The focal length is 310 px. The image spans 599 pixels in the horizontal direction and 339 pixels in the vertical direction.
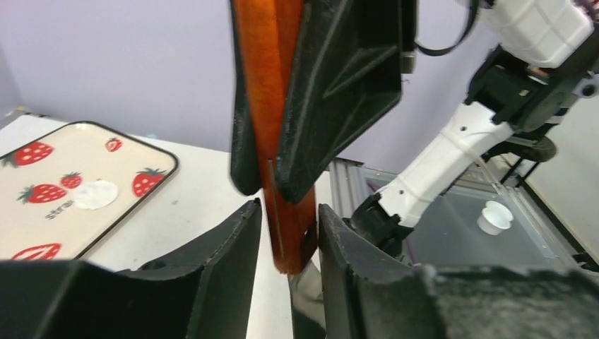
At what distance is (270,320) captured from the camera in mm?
453

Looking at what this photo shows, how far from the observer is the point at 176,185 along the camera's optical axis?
2.003 feet

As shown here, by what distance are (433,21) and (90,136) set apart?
73.1 centimetres

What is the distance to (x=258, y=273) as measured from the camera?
50.7cm

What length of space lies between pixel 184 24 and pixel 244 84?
574 millimetres

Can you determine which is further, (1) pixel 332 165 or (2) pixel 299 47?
(1) pixel 332 165

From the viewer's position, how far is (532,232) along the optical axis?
2.506 feet

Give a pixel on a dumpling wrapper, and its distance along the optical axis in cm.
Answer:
(95, 195), 54.4 cm

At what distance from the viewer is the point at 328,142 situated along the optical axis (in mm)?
116

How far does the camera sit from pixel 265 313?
1.507 feet

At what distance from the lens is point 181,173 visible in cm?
63.8

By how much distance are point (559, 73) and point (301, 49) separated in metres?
0.376

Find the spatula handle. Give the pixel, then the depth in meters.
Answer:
(268,106), 0.103 meters

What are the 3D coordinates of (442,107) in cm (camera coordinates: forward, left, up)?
(68.5, -32.6, 14.8)

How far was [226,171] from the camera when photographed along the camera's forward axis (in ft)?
2.214

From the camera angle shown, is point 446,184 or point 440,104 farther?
point 440,104

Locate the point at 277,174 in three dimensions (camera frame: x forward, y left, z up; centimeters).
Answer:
(10.1, 0.7, 0.0)

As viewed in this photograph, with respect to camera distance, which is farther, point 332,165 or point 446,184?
point 332,165

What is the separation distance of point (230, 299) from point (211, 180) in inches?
22.61

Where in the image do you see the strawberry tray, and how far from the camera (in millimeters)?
(71,152), 605 millimeters
